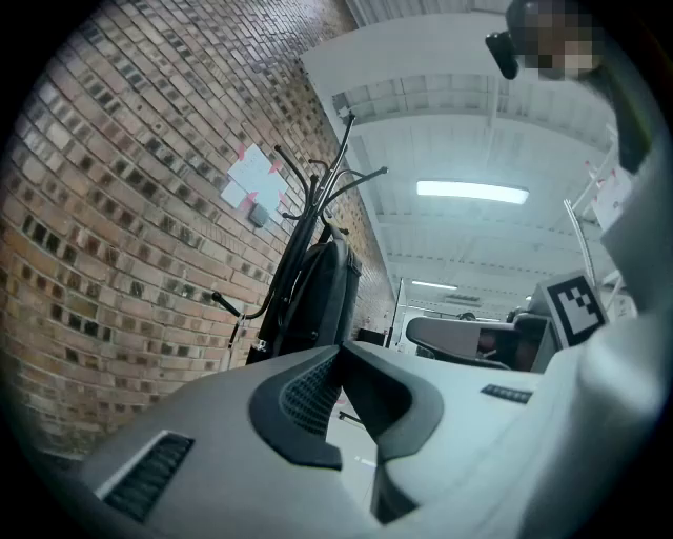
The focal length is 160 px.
Depth to the spot at pixel [435, 227], please. (in m) -> About 2.29 meters.
Distance of the spot at pixel [301, 306] from the lens (m)? -> About 0.33 meters.
what is distance of the spot at pixel [428, 285] to the camera
(in m) -> About 3.69 meters.
